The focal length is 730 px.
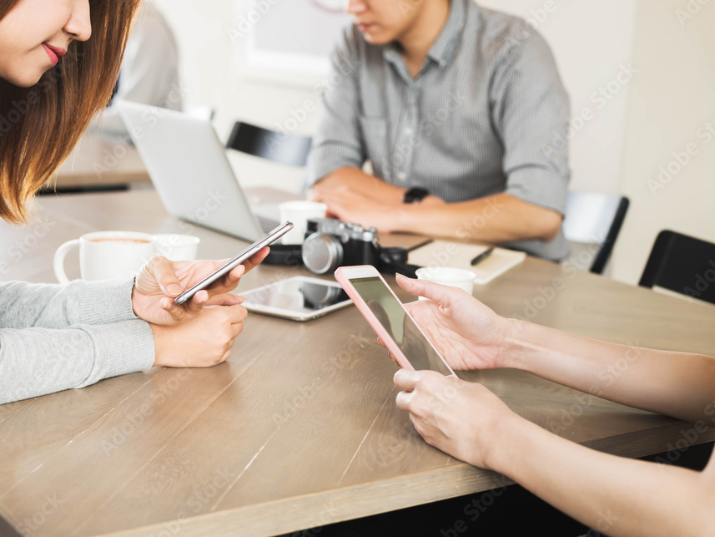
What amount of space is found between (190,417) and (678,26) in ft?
7.65

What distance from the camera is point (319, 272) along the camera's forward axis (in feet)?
4.22

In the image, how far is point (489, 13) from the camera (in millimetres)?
1967

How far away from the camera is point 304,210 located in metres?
1.50

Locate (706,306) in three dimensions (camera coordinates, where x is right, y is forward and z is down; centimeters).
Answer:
(61, 126, 7)

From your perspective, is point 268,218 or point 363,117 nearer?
point 268,218

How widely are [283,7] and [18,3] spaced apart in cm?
350

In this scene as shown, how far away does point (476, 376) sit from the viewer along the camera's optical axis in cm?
90

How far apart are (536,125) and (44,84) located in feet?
3.73

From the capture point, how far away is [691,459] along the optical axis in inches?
36.1

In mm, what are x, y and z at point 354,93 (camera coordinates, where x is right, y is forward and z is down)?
(-10, 2076, -501)

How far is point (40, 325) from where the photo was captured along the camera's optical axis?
3.04 feet

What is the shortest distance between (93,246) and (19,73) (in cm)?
28

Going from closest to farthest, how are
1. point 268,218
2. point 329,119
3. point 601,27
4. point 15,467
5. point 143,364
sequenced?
1. point 15,467
2. point 143,364
3. point 268,218
4. point 329,119
5. point 601,27

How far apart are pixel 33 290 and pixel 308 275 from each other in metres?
0.48

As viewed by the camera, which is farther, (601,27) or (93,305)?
(601,27)

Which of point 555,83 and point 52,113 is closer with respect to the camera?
point 52,113

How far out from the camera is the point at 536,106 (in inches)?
70.0

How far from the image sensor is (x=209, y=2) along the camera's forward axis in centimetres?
462

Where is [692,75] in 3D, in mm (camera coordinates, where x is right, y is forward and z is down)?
(1149, 2490, -662)

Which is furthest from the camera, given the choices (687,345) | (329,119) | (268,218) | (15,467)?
(329,119)

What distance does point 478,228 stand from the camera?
163cm

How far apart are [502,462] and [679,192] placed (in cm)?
222
